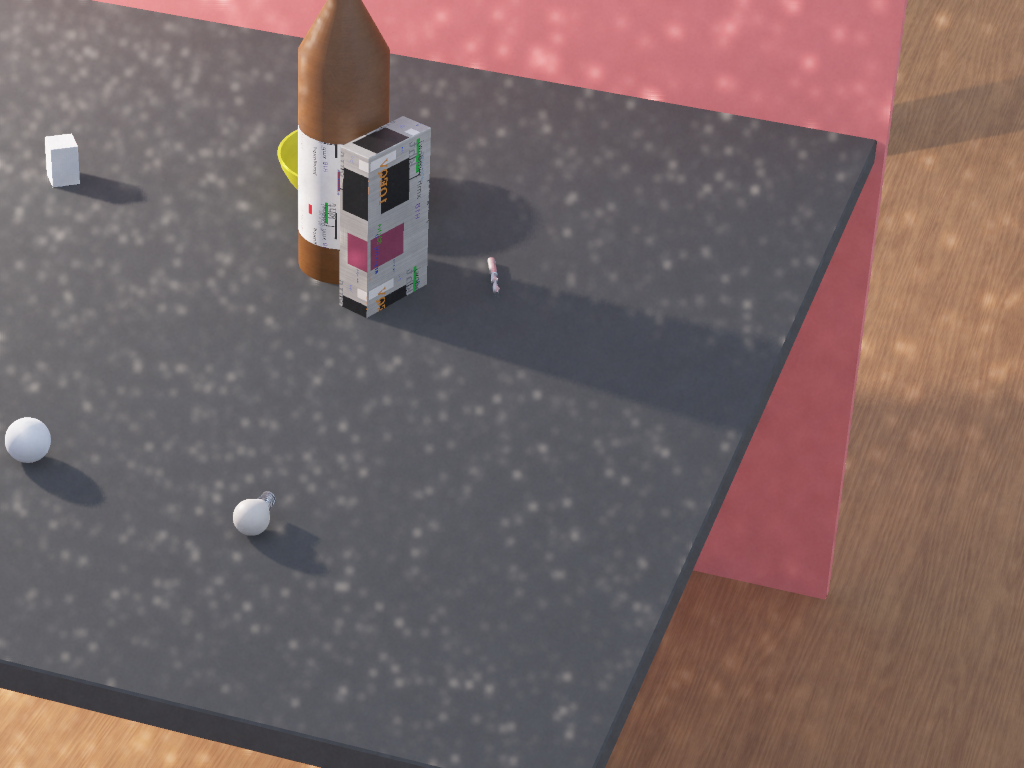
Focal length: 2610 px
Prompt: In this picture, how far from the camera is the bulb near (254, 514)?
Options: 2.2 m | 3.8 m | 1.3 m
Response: 2.2 m

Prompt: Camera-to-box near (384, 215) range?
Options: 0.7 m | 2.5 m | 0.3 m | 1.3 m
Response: 2.5 m

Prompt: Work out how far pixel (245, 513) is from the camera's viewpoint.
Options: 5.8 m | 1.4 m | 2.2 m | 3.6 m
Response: 2.2 m

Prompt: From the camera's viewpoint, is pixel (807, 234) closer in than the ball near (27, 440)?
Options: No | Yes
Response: No

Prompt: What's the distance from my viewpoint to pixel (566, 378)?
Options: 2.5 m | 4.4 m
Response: 2.5 m

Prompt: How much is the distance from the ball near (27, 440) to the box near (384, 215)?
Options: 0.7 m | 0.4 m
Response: 0.4 m

